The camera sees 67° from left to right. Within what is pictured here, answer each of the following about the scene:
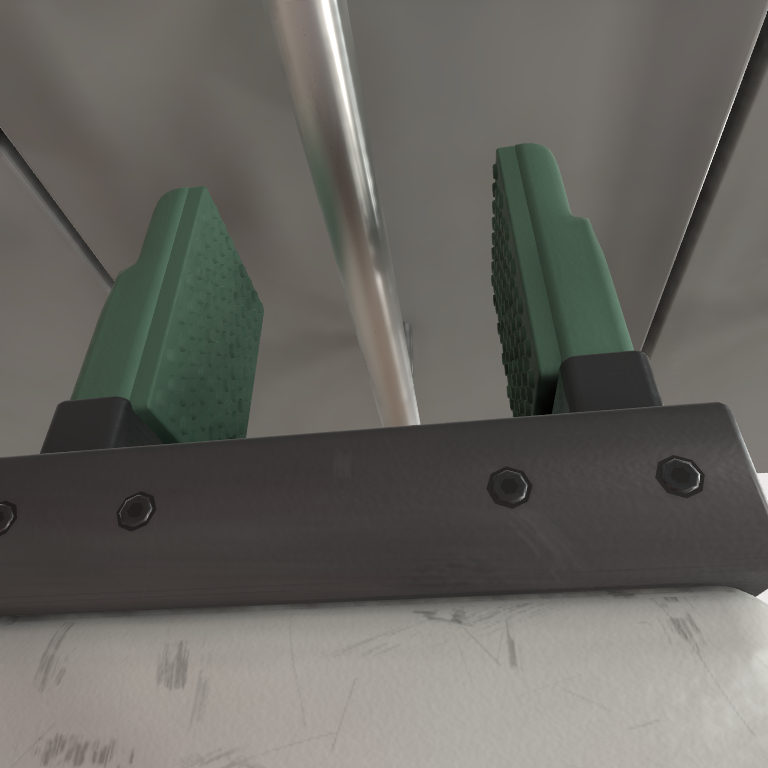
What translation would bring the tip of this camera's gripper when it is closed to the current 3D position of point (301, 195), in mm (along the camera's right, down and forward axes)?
(-18, -19, 30)

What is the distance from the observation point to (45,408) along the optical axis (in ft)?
0.814

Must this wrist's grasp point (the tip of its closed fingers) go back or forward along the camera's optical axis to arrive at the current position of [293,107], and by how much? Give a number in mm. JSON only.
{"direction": "back", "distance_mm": 33}

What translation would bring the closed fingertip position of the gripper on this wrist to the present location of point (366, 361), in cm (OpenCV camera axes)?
(0.0, 2.6, 2.3)

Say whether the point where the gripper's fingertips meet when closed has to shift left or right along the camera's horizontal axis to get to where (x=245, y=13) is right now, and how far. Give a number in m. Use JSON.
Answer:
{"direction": "left", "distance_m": 0.024}

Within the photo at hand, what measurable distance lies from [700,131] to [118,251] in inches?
6.37

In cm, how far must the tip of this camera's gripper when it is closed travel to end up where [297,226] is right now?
4.6

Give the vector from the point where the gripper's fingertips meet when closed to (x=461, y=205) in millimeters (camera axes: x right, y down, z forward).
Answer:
(26, -18, 33)

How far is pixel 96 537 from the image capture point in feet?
0.220

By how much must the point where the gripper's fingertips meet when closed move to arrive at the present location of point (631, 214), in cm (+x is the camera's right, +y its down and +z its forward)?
(7.4, -1.6, 3.6)

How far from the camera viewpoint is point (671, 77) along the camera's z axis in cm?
13.1

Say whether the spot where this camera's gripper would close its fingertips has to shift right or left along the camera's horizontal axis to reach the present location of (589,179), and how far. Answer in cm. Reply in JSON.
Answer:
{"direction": "right", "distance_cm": 5.9}

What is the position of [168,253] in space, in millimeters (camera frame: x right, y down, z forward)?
(-39, -23, 104)

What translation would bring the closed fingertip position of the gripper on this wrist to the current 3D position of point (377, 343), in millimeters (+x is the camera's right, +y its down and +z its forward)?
(3, 22, 13)

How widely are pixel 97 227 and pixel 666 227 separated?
16.3 centimetres

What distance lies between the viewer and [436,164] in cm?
15.0

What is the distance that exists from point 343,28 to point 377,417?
0.600 ft

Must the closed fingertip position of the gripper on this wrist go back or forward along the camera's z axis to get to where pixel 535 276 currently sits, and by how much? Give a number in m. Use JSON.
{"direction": "back", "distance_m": 0.038}

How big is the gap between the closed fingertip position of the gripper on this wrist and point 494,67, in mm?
49

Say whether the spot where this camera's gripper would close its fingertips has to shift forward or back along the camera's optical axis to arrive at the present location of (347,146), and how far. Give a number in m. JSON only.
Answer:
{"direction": "back", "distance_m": 0.030}
